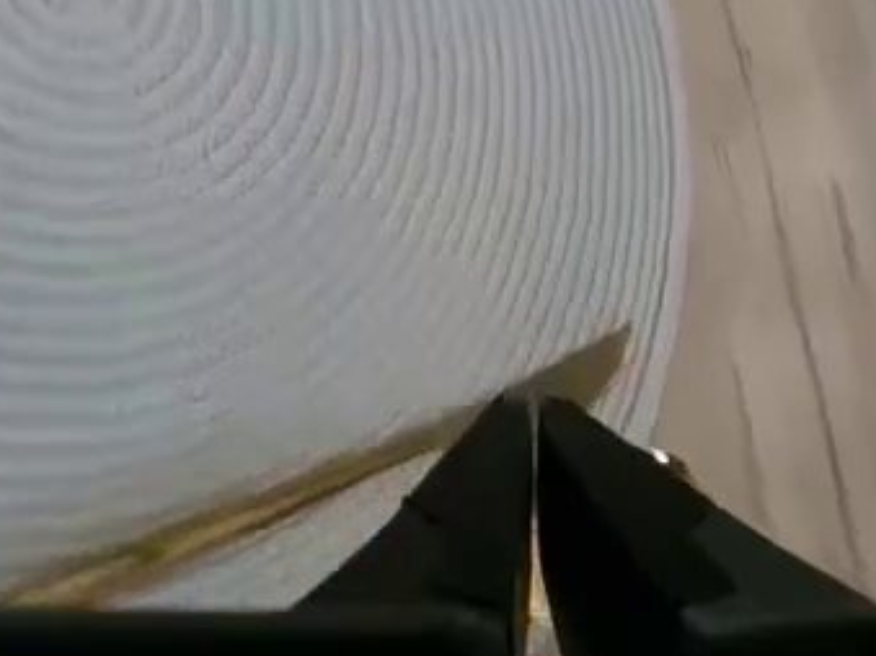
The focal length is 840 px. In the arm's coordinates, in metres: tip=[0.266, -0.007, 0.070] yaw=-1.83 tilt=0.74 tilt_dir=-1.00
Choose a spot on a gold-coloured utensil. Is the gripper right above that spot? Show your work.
Gold-coloured utensil: at (236, 520)
Spot straight below the gripper: (297, 435)
Offset right in the image ≈ -0.013 m
Offset up in the image ≈ -0.017 m
Image right, in the arm's axes = (cos(yaw), sin(yaw)) = (cos(-1.83), sin(-1.83)) = (-0.256, -0.967)
Image up, in the arm's axes = (-sin(yaw), cos(yaw)) = (0.967, -0.256)
Move = offset right × image right + offset up × image up = -0.013 × (-0.256, -0.967) + (-0.017) × (0.967, -0.256) = (-0.013, 0.017) m
Goal = tip + move = (0.266, -0.007) + (-0.013, 0.017) = (0.253, 0.010) m
Length of the move = √((-0.013)² + 0.017²) = 0.021 m
Lined up (within 0.02 m)? 0.021 ≥ 0.02, so no
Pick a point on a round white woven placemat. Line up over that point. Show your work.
Round white woven placemat: at (76, 138)
Spot straight below the gripper: (297, 435)
Offset right in the image ≈ -0.050 m
Offset up in the image ≈ 0.058 m
Image right, in the arm's axes = (cos(yaw), sin(yaw)) = (cos(-1.83), sin(-1.83)) = (-0.256, -0.967)
Image up, in the arm's axes = (-sin(yaw), cos(yaw)) = (0.967, -0.256)
Move = offset right × image right + offset up × image up = -0.050 × (-0.256, -0.967) + 0.058 × (0.967, -0.256) = (0.069, 0.034) m
Goal = tip + move = (0.266, -0.007) + (0.069, 0.034) = (0.335, 0.027) m
Length of the move = √(0.069² + 0.034²) = 0.077 m
Lined up before the move (within 0.02 m)? 0.077 ≥ 0.02, so no
